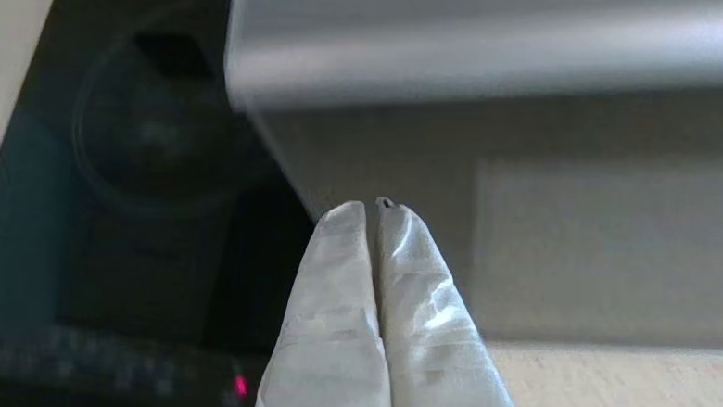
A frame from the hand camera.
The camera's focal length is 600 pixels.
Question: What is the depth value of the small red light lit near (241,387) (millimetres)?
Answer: approximately 338 mm

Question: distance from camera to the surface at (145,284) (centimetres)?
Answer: approximately 36.6 cm

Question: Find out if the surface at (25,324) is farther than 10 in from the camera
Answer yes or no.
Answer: yes

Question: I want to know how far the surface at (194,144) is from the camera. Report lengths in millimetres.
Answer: approximately 396 mm

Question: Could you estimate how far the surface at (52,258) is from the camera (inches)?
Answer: approximately 15.3 in

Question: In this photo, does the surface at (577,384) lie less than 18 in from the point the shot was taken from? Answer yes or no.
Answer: yes

